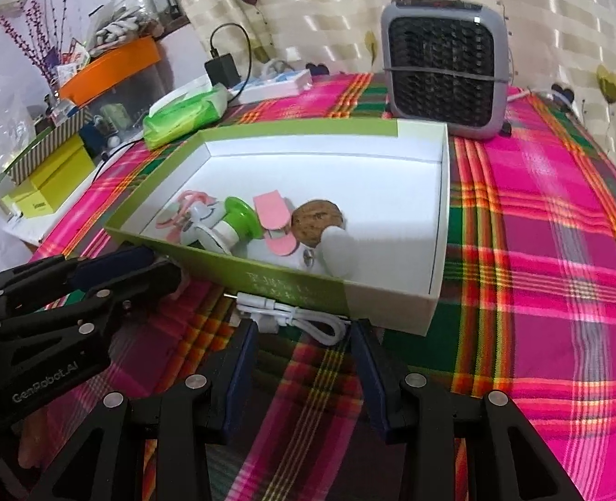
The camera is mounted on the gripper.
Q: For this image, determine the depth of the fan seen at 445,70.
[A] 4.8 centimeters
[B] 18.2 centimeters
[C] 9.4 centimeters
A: B
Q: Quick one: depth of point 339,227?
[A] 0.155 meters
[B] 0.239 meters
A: A
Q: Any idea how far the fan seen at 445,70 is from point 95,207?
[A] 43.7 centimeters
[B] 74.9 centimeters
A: A
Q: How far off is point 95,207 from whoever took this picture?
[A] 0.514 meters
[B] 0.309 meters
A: B
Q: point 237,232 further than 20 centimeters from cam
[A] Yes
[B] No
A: B
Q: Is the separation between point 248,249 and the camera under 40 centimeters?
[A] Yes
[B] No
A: A
